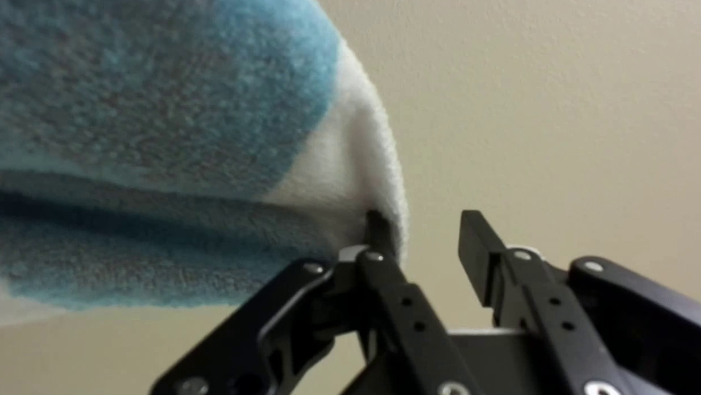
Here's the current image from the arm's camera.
Question: Which is further into the scene, pixel 597,173 or pixel 564,309?
A) pixel 597,173 B) pixel 564,309
Answer: A

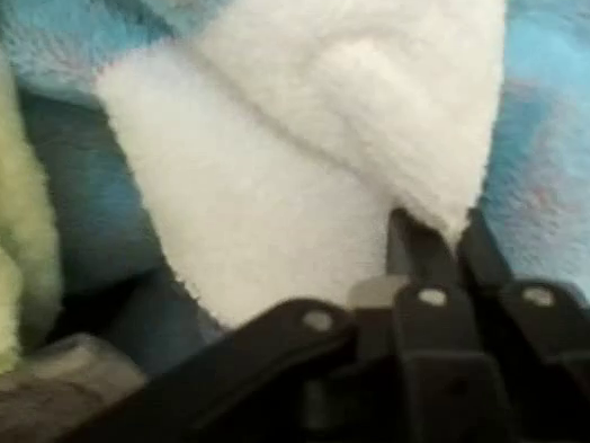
Question: Which is further into the scene, pixel 323,335 or pixel 314,11?
A) pixel 323,335 B) pixel 314,11
Answer: B

